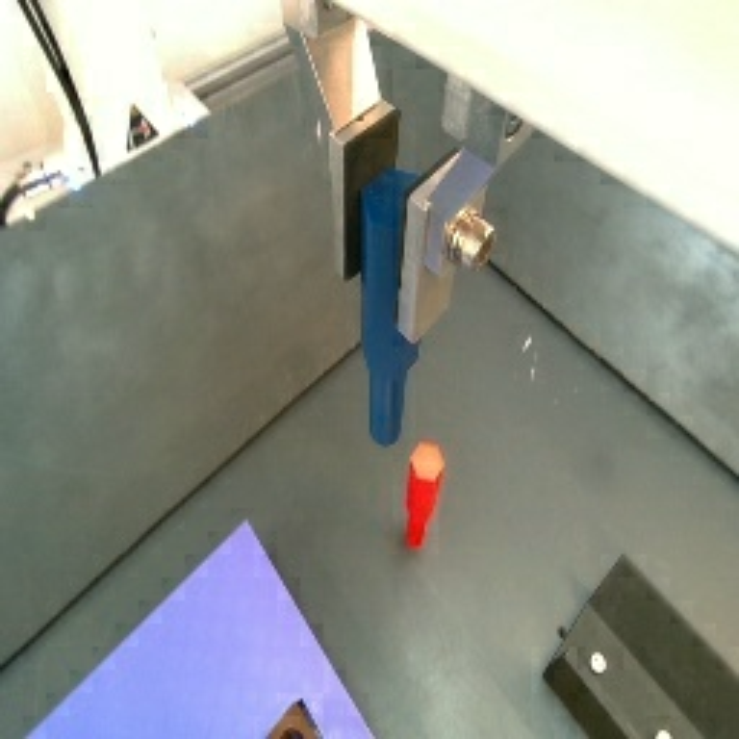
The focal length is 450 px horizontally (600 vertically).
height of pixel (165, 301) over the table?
4 in
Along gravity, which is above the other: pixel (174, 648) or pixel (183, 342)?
Pixel (183, 342)
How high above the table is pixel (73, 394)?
3 in
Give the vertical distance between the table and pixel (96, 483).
2 in
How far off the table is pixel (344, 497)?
0 in
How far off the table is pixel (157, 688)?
2 in
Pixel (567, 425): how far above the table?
0 in
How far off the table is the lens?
15 in
